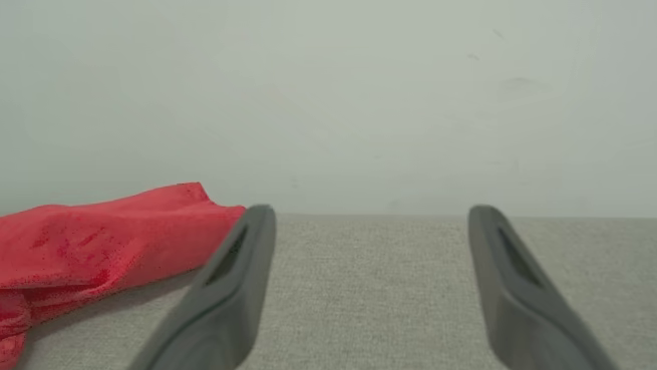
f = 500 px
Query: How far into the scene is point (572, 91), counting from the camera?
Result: The picture puts point (572, 91) at a depth of 52.2 centimetres.
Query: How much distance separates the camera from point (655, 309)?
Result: Seen from the camera, point (655, 309) lies at a depth of 28.2 centimetres.
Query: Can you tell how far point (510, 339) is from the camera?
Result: Judging by eye, point (510, 339) is 8.0 centimetres from the camera.
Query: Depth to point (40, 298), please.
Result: Point (40, 298) is at a depth of 31.4 centimetres.
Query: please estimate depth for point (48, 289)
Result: Point (48, 289) has a depth from the camera of 31.4 centimetres.
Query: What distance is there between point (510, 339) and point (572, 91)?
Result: The distance separating point (510, 339) and point (572, 91) is roughly 51.8 centimetres.
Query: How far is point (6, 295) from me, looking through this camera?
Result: The depth of point (6, 295) is 29.8 centimetres.
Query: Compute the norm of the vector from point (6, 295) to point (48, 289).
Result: Straight-line distance, point (6, 295) to point (48, 289): 2.2 centimetres.
